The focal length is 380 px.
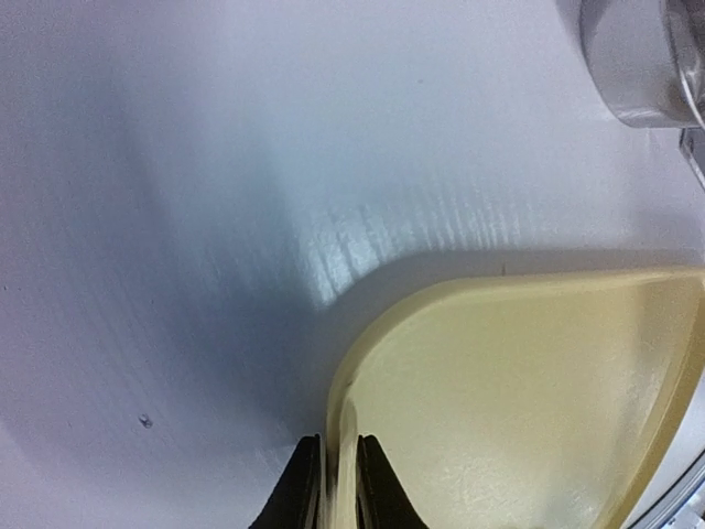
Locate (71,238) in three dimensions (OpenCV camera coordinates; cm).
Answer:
(-6.6, -0.5, 7.5)

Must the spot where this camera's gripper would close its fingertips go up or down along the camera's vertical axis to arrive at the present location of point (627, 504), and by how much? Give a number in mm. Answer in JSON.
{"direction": "down", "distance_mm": 124}

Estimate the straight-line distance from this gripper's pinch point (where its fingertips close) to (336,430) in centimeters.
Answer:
0.8

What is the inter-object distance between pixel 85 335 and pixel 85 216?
3.1 cm

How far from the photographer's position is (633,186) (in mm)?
112

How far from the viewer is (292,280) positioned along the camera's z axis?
0.296 ft

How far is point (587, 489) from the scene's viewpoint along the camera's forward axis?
155 millimetres

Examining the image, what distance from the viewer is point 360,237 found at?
0.09 m

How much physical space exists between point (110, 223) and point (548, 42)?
0.13 m

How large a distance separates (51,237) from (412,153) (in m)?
0.09

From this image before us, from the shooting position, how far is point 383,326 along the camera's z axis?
98mm

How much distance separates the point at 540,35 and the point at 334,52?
66 mm

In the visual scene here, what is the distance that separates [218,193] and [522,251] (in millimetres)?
87

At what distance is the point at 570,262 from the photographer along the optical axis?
0.363 ft

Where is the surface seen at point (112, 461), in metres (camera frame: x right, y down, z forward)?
(-0.072, 0.064, 0.090)

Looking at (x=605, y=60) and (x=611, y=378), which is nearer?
(x=605, y=60)

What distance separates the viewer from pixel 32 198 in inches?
2.75

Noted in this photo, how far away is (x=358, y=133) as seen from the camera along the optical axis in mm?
86

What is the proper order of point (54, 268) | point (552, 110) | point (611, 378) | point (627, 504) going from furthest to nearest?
point (627, 504) > point (611, 378) > point (552, 110) > point (54, 268)

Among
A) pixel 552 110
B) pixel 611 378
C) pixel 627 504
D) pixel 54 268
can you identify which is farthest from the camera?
pixel 627 504

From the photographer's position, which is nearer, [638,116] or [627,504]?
[638,116]

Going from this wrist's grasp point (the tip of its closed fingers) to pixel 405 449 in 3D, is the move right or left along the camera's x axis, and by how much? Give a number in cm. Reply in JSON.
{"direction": "right", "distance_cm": 2.0}

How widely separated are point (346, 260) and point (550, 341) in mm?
78

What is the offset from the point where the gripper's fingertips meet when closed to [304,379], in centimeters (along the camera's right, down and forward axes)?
(-1.1, -1.9, 0.4)

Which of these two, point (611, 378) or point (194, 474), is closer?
point (194, 474)

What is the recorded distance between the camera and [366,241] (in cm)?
9.2

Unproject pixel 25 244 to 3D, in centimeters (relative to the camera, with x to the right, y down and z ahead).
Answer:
(-8.0, -0.3, 7.2)
